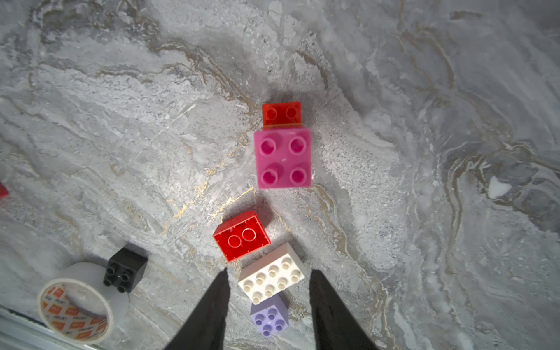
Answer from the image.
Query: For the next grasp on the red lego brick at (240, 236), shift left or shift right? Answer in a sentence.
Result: Horizontally, the red lego brick at (240, 236) is offset from the gripper to the left.
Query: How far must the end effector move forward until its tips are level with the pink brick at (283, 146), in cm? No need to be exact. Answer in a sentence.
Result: Along the gripper's pointing direction, the pink brick at (283, 146) lies ahead of the fingertips by 4 centimetres.
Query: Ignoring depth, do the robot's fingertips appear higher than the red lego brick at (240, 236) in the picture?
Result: No.
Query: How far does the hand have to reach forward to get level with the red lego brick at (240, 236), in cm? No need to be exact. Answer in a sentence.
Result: In the pointing direction, the distance still to close between the jaws and the red lego brick at (240, 236) is 8 centimetres.
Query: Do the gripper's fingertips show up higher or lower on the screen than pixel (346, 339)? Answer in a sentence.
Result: In the picture, the gripper's fingertips appear higher than pixel (346, 339).
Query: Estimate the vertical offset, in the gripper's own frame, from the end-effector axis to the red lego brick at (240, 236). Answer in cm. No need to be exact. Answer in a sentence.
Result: For the arm to point straight at the red lego brick at (240, 236), its up/down shift in the gripper's own frame is 5 centimetres down.
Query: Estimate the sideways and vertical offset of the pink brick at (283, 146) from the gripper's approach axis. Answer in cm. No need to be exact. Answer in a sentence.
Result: The sideways and vertical offset from the gripper's axis to the pink brick at (283, 146) is 1 centimetre right and 5 centimetres up.
